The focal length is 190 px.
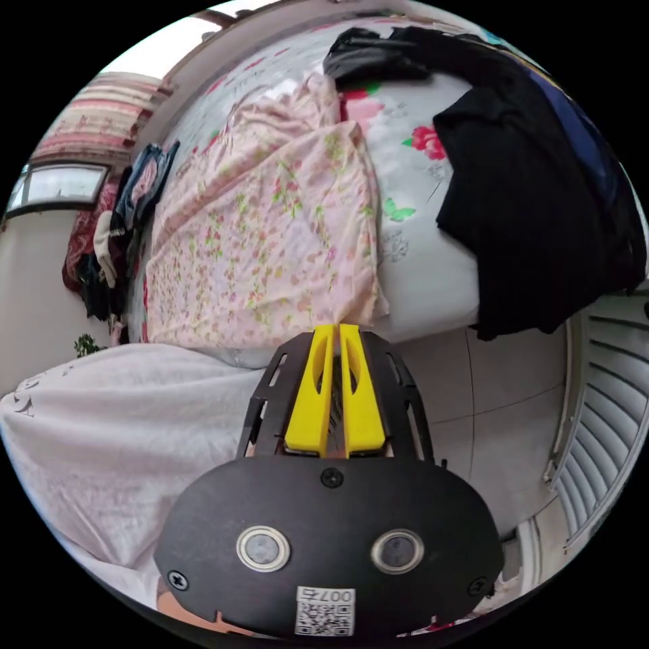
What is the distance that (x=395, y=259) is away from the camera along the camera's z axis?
17.1 cm

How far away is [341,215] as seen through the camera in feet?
0.59

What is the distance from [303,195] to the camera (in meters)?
0.20

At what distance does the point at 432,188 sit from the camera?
14.6cm

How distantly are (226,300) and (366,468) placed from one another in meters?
0.30

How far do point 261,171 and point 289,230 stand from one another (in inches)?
5.03

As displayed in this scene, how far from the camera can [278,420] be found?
66mm

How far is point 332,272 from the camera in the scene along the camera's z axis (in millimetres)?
195

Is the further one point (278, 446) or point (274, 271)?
point (274, 271)

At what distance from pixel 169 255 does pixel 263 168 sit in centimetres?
37.3

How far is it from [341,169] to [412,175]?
85mm

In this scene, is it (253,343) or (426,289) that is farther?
(253,343)

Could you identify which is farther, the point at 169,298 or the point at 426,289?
the point at 169,298

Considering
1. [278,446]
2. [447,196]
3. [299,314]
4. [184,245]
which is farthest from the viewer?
[184,245]

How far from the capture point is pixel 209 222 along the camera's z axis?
289 millimetres

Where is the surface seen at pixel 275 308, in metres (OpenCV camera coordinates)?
(-0.064, -0.029, 0.234)

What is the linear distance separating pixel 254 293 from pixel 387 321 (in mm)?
178

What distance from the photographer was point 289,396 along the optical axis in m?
0.07

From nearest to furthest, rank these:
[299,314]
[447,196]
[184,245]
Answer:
[447,196]
[299,314]
[184,245]

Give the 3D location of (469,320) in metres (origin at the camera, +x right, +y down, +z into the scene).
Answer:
(0.149, -0.011, 0.164)

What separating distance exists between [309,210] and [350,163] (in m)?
0.08

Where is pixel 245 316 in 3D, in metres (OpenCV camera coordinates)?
(-0.116, -0.021, 0.258)

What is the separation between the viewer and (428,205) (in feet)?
0.50
